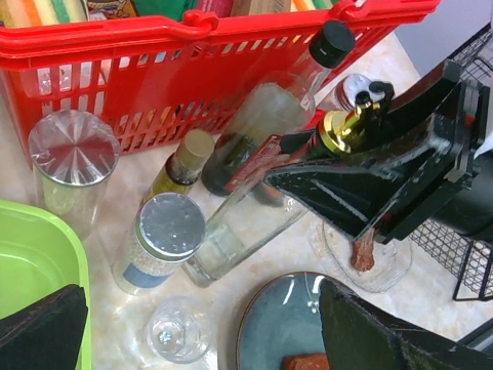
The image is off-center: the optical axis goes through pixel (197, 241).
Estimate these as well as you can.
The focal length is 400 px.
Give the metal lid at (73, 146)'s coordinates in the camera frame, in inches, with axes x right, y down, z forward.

(-3.8, -2.9, 12.3)

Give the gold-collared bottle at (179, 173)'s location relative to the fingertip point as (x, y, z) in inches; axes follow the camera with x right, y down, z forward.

(-0.7, -3.3, 9.0)

